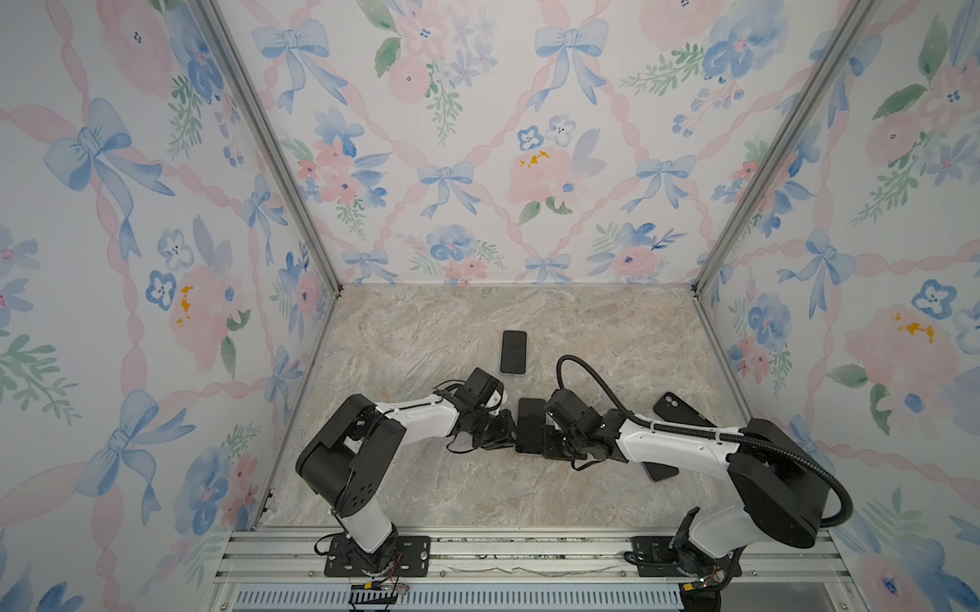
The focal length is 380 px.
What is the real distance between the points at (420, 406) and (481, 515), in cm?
36.0
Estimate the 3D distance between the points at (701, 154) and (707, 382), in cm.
58.2
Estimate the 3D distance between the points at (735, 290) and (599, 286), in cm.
37.9
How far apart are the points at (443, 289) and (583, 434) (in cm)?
71.1
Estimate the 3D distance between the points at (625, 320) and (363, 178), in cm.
83.7
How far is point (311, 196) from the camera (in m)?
1.019
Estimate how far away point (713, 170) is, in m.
0.965
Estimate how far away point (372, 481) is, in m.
0.461
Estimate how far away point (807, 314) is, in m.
0.842
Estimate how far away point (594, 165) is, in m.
0.960
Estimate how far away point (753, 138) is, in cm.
90.7
